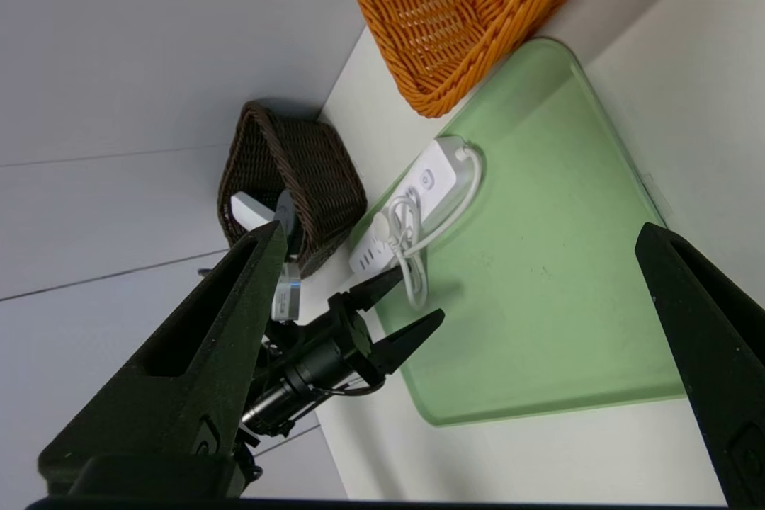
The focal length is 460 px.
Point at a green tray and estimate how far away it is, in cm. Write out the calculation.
Location: (549, 344)
Endpoints: (502, 65), (546, 412)
Apparent size = sqrt((546 - 502)^2 + (412 - 65)^2) = 350 px
Physical size ≈ 29.7 cm
Depth = focal length * physical size / apparent size = 460 * 29.7 / 350 = 39.0 cm
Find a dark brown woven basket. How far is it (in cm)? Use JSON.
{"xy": [288, 153], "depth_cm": 50.9}
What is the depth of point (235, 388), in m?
0.094
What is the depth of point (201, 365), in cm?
8.0
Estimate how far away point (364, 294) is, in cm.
48.6
